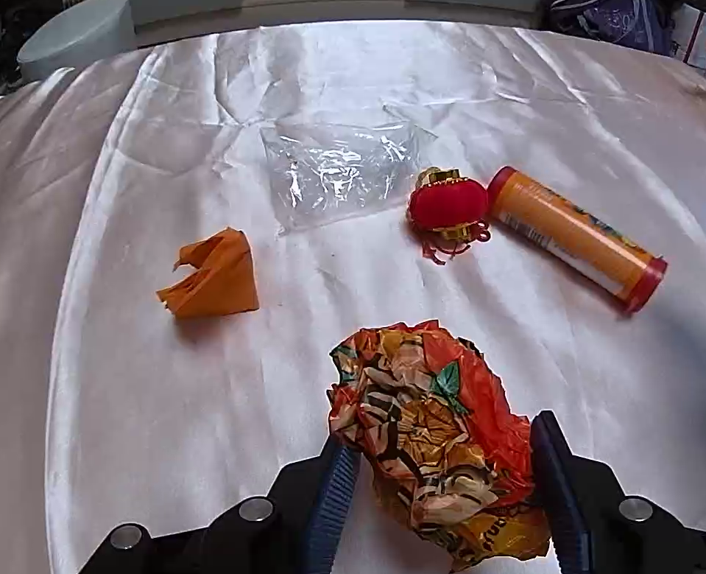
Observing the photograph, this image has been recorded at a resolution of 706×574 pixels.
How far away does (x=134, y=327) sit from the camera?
0.624ft

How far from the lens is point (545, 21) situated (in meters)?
1.259

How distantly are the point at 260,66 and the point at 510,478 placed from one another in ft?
1.104

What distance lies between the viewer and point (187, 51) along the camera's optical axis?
1.131ft

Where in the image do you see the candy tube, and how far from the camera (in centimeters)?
(575,241), 19.7 centimeters

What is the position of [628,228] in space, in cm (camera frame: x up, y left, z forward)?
(3.8, -16.2, 23.3)

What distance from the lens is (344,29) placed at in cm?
36.9

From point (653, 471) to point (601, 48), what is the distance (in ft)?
1.480

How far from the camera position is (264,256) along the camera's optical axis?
0.702 ft

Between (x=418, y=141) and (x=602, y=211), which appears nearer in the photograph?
(x=602, y=211)

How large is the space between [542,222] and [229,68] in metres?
0.267

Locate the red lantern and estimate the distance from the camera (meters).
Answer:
(450, 208), 0.204 meters

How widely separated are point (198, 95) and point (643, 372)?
0.331 m

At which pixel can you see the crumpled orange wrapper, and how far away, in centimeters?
(428, 425), 8.9 centimeters

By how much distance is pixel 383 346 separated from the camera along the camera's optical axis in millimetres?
101

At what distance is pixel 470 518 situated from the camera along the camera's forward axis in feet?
0.278

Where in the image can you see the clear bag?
(340, 175)

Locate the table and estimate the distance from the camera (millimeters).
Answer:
(79, 425), 162 millimeters

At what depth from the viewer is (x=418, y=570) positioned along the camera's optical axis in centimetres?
13.6

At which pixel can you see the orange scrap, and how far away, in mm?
[211, 278], 167 mm

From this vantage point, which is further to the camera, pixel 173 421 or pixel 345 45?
pixel 345 45

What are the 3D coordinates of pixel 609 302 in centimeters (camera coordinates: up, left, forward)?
(-0.7, -12.8, 20.1)
